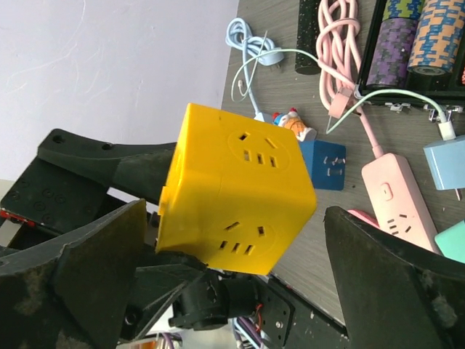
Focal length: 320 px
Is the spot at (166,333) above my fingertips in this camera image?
No.
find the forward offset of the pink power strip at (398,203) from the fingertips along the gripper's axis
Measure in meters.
Along where the gripper points, the separation between its tips and the pink power strip at (398,203) is 0.098 meters.
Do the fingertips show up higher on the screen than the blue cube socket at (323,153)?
No.
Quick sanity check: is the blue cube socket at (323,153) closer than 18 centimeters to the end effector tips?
no
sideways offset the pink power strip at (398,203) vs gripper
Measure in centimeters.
The lateral offset of the pink power strip at (398,203) from the gripper fingertips is 16.3 centimeters right.
